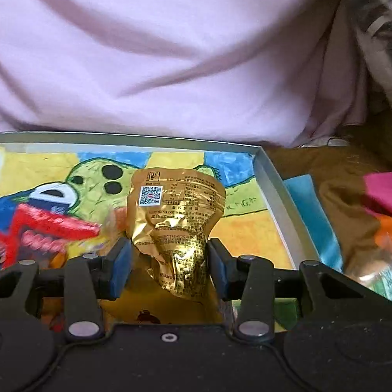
the crumpled gold foil pouch at (178,218) width estimate: 4.6 centimeters
the shallow box at (279,203) distance from lens: 31.6 centimeters
